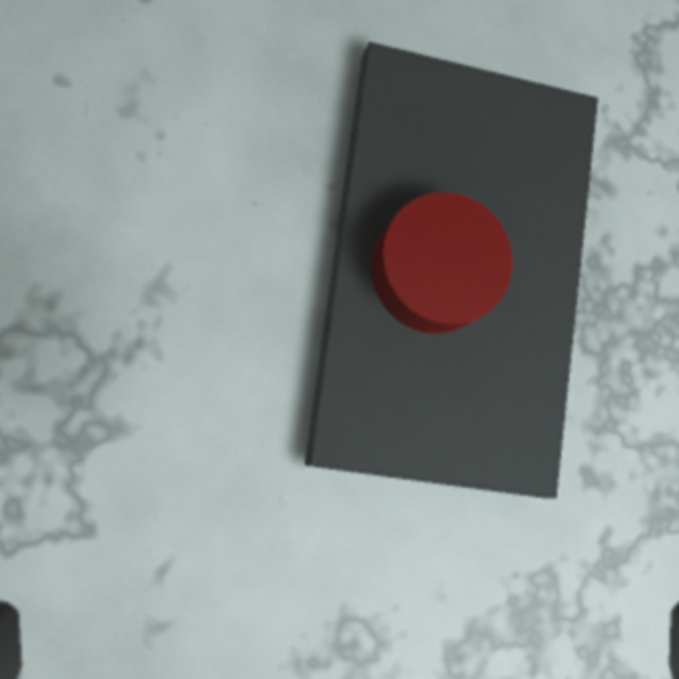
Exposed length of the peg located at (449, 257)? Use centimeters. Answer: 2.0 centimetres.
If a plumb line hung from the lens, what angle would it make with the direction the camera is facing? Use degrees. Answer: 13 deg.
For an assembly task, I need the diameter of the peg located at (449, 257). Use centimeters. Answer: 4.3 centimetres.
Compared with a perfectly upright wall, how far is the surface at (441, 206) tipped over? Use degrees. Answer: 90 deg.
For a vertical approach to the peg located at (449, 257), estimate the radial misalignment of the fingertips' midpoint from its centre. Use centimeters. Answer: 11.1 centimetres.
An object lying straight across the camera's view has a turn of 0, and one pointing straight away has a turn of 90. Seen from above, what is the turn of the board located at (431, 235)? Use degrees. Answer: 82 deg.
